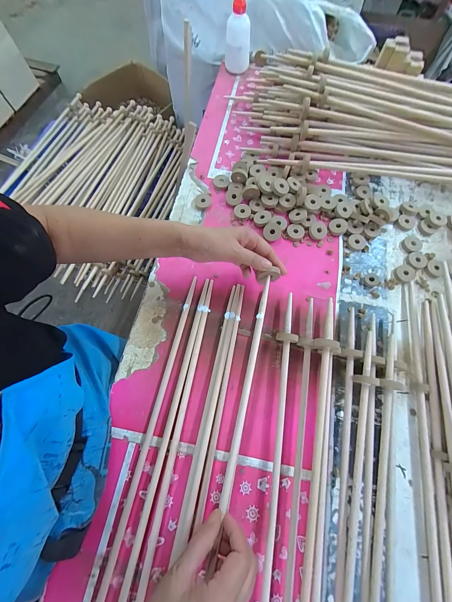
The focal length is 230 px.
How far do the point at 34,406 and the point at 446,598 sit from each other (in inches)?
21.12

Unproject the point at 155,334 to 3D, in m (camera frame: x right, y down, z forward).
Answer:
(-0.122, 0.058, 0.404)

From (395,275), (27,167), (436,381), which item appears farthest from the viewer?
(27,167)

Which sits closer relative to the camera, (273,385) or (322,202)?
(273,385)

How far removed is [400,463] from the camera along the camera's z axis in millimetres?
351

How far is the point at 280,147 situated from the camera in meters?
0.512

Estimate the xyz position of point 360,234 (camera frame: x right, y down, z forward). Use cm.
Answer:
(26.8, -13.3, 46.6)

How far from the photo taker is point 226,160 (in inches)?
20.79

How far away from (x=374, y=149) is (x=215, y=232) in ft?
1.406

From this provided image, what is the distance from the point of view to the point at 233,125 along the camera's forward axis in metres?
0.557

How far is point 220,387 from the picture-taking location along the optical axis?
0.371m

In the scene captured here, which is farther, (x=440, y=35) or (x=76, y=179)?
(x=440, y=35)

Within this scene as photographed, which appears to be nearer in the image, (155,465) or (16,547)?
(16,547)

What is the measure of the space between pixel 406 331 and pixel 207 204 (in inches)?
17.60

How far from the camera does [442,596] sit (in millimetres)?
297

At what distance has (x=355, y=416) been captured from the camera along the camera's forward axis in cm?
37.1

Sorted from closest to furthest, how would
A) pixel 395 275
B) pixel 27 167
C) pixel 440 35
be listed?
pixel 395 275 < pixel 27 167 < pixel 440 35

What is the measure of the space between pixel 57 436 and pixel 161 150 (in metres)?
0.947

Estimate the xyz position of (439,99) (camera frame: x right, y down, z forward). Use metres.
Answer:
(0.435, -0.411, 0.476)

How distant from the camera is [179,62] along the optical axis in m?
0.675

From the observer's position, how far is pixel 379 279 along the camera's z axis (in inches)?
17.47

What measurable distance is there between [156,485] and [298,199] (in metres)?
0.545

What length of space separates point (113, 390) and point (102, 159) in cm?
89.4
